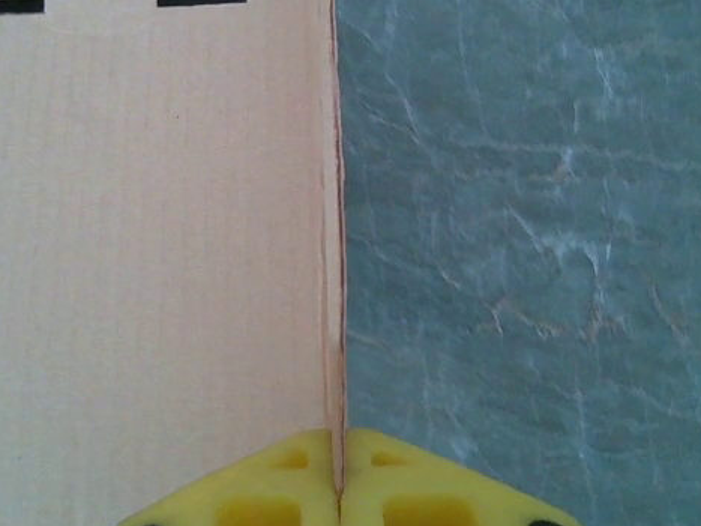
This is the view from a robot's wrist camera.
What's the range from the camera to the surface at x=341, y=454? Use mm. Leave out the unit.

82

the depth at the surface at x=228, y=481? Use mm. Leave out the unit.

75

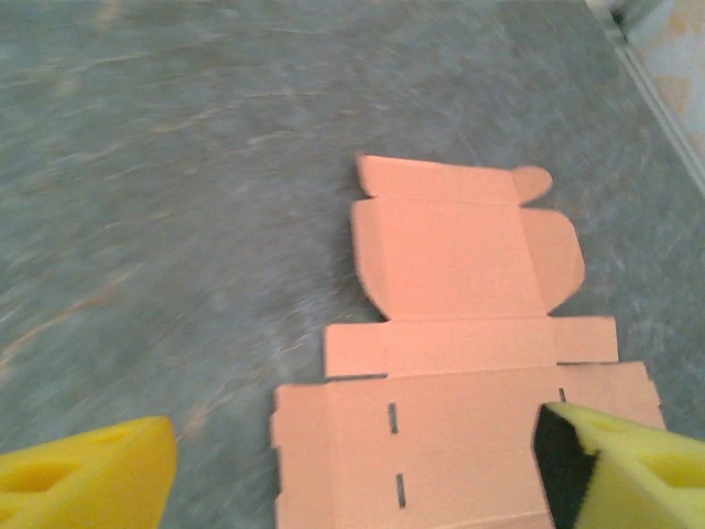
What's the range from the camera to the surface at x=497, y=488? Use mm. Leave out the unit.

301

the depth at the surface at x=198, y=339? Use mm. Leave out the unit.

281

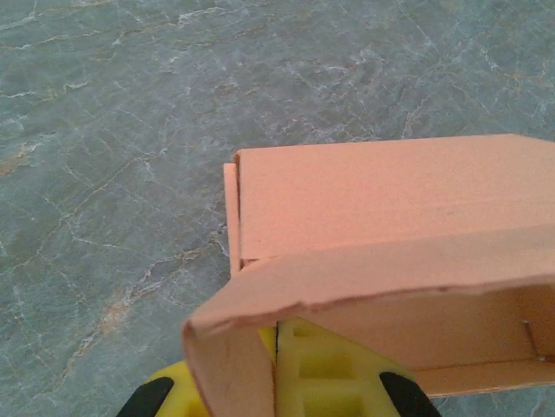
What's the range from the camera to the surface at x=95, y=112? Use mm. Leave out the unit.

202

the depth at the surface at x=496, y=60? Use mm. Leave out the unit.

302

